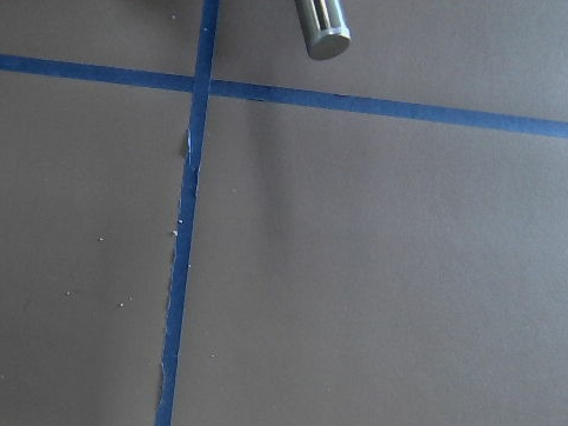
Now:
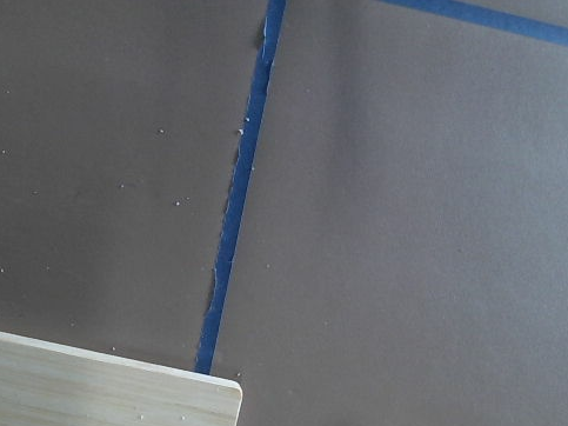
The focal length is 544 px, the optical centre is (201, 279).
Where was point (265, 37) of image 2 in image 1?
[189, 146]
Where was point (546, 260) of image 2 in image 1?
[484, 327]
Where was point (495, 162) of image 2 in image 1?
[420, 239]
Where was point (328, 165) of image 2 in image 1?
[260, 256]
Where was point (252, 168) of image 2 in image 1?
[188, 266]
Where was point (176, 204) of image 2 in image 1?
[120, 305]
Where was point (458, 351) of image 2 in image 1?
[409, 424]
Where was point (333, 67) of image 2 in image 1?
[255, 167]
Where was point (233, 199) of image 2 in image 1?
[173, 296]
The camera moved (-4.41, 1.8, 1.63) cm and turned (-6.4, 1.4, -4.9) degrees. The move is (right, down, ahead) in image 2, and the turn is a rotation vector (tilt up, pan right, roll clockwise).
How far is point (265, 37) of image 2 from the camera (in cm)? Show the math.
In image 1: (189, 146)
Lens distortion: small
Corrected for the turn = (189, 146) rotated by (6.4, -1.4, 4.9) degrees = (190, 78)
Shift in x = 190 − 265 = -75 px
Pixels from centre = 190 − 201 = -11 px
Depth = (focal length × move right − pixels from centre × move ahead) / shift = (544 × (-4.41) − (-11) × 1.63) / (-75) = (-2399.04 − (-17.93)) / (-75) = -2381.11 / (-75) = 31.7 cm
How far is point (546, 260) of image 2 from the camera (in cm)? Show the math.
In image 1: (484, 327)
Lens distortion: small
Corrected for the turn = (484, 327) rotated by (6.4, -1.4, 4.9) degrees = (463, 289)
Shift in x = 463 − 546 = -83 px
Pixels from centre = 463 − 201 = 262 px
Depth = (focal length × move right − pixels from centre × move ahead) / shift = (544 × (-4.41) − 262 × 1.63) / (-83) = (-2399.04 − 427.06) / (-83) = -2826.1 / (-83) = 34.0 cm
